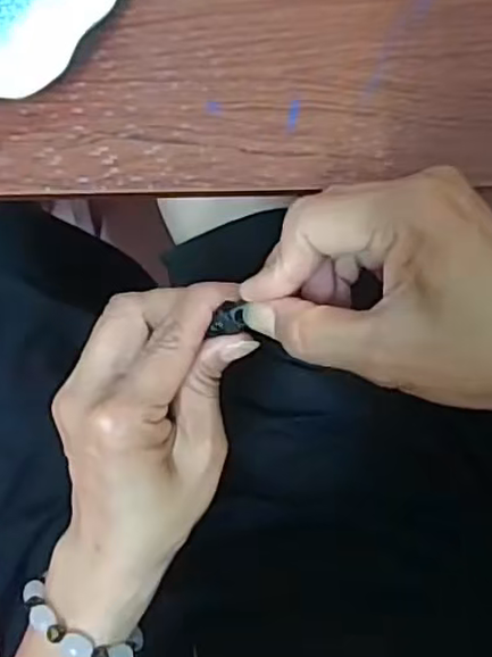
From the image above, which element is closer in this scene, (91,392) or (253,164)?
(91,392)

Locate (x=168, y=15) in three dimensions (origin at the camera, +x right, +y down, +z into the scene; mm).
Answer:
(-40, -155, 370)

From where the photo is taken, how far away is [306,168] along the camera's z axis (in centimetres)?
37.0

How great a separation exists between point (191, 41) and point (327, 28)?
2.66 inches

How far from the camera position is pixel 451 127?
1.213ft

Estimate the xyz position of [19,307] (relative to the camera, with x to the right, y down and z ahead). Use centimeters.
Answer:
(-14.2, -1.2, 44.6)

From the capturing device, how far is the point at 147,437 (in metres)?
0.27

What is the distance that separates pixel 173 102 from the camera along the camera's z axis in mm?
368

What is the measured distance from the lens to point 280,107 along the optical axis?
367 mm

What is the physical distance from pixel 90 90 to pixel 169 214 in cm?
14.9

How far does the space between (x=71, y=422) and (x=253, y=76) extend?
198 millimetres

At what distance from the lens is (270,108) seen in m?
0.37

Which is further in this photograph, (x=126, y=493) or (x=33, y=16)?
(x=33, y=16)

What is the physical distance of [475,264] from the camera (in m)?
0.24

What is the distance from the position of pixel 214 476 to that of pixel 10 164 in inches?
7.38

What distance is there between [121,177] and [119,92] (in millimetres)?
42

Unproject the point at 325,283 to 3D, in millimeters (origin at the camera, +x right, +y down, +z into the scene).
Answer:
(31, -17, 299)

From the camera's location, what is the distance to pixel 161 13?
0.37 meters

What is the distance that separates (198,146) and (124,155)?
37mm

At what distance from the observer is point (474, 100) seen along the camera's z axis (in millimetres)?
371
